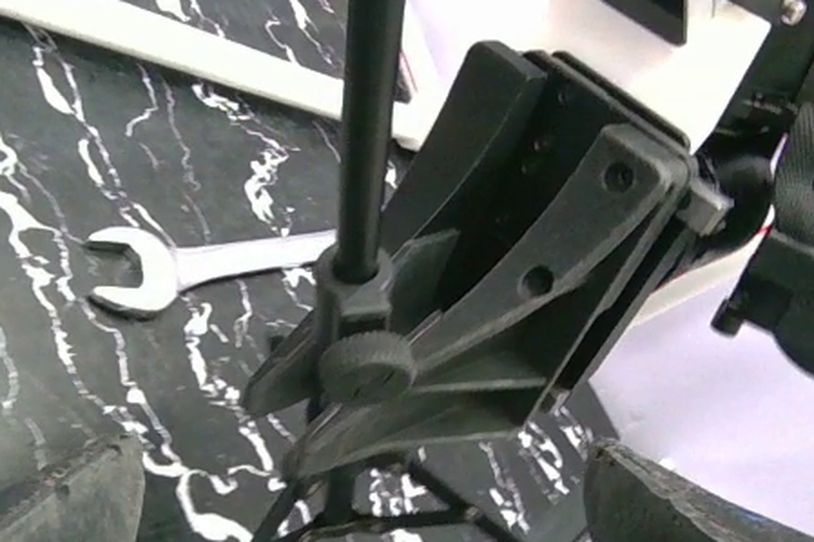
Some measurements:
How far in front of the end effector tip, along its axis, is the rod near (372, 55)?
For the fingertips to be even with the rod near (372, 55), the arm must advance 5 centimeters.

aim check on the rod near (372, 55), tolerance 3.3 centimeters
No

